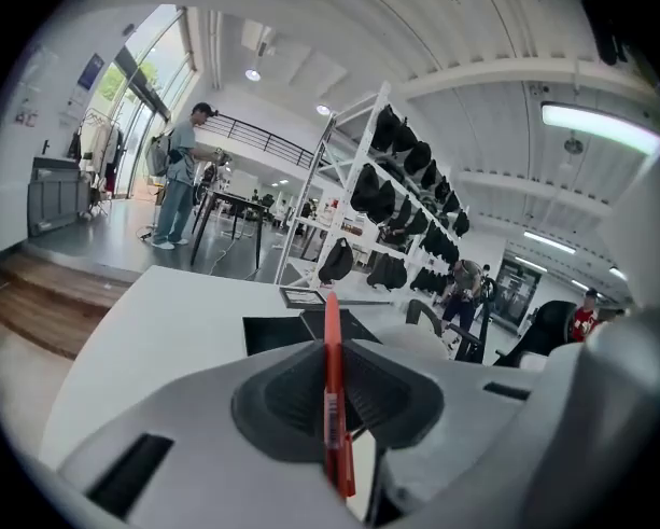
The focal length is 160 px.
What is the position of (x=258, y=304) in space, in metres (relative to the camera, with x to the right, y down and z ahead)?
(-0.199, 0.113, 0.429)

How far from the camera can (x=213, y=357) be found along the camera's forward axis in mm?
223

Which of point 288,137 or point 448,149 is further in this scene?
point 288,137

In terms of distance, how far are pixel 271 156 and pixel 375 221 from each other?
571.9cm

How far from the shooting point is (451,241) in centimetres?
164.4

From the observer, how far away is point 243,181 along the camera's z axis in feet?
4.663

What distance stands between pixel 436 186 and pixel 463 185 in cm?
220.6

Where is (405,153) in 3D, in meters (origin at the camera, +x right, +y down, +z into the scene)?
(0.514, -0.755, 0.918)

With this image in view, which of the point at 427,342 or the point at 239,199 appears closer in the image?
the point at 427,342

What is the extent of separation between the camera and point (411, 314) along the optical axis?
1279 millimetres

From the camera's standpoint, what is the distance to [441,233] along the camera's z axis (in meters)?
1.393

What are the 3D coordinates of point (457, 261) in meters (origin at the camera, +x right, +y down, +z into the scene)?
(1.701, -0.038, 1.854)

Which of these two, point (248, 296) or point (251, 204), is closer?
point (248, 296)

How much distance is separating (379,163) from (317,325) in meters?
1.206

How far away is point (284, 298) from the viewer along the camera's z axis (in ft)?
1.609

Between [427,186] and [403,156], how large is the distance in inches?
11.94

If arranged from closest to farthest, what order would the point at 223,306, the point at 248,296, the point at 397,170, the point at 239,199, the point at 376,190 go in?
the point at 223,306 → the point at 248,296 → the point at 376,190 → the point at 397,170 → the point at 239,199

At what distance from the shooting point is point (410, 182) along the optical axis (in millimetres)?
1245

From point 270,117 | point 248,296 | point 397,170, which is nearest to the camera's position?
point 248,296

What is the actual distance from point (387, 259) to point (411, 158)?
0.693m

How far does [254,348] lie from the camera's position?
277 mm

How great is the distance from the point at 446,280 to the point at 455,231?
67.3 cm

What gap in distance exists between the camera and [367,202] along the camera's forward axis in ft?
2.561
